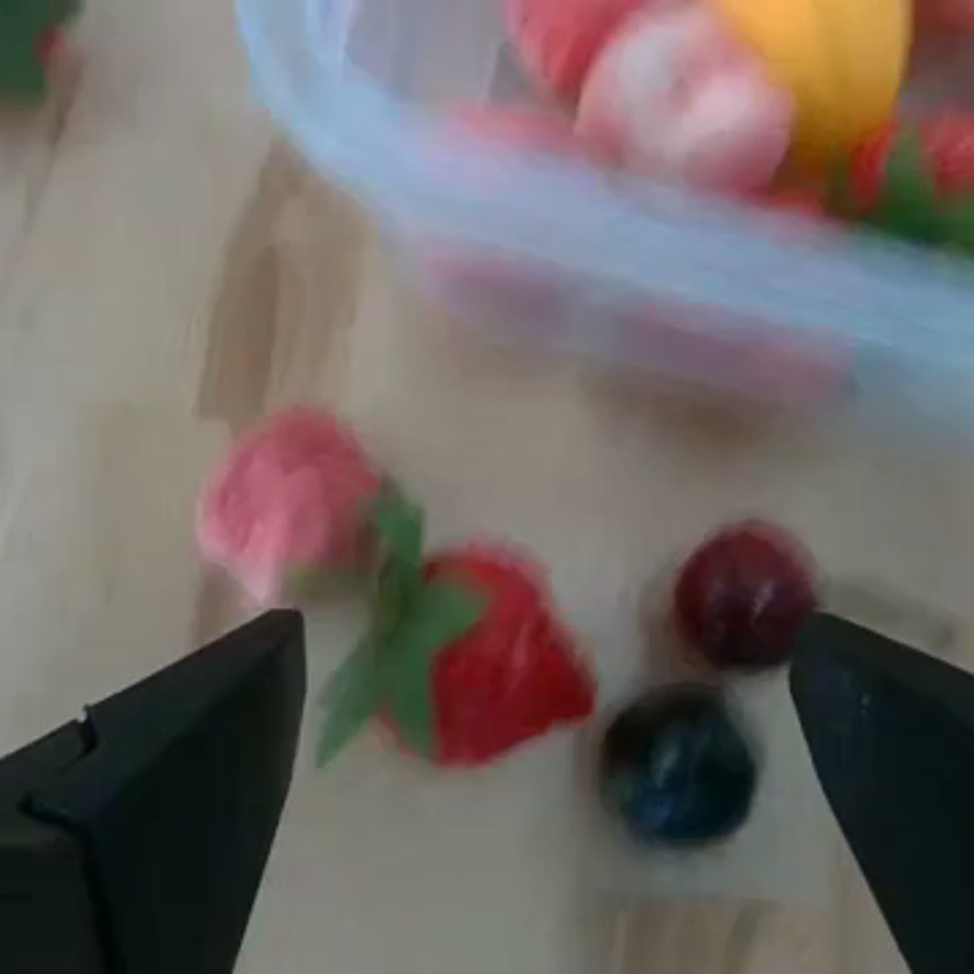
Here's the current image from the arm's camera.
If the image is read out row by row starting from the top, is the pink berry at (296, 501) reached after the near-black berry at (680, 767)? No.
After rotating this photo by 360 degrees, is the dark red cherry at (742, 593) to the right or left of the pink berry at (296, 501)? Right.
If this photo were printed on thin paper and held up to a light, would the near-black berry at (680, 767) look to the right or left of the pink berry at (296, 501) when seen from the back? Left.
